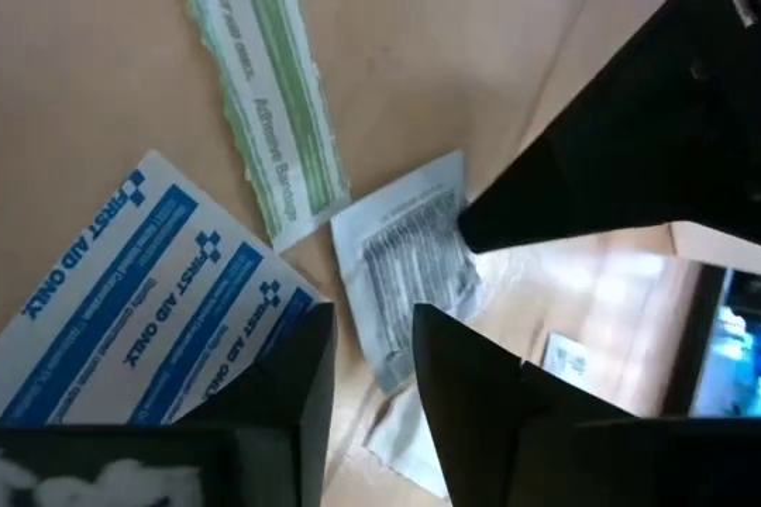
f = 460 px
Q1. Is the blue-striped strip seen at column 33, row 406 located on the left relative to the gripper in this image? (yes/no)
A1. yes

